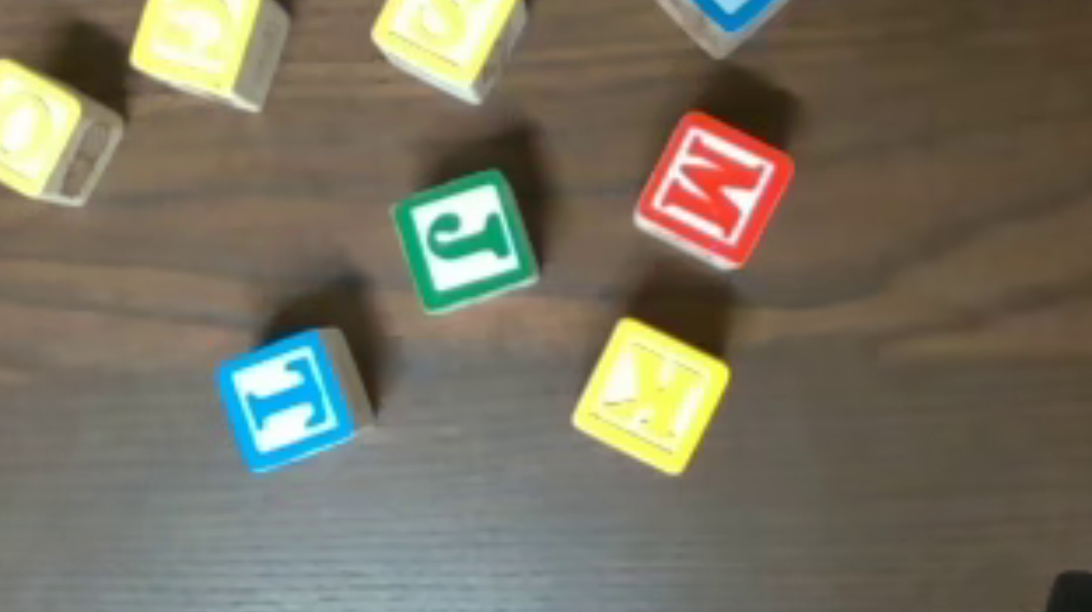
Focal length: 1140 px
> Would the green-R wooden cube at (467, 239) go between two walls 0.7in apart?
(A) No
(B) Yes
(A) No
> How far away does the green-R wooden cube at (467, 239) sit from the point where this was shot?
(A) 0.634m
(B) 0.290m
(B) 0.290m
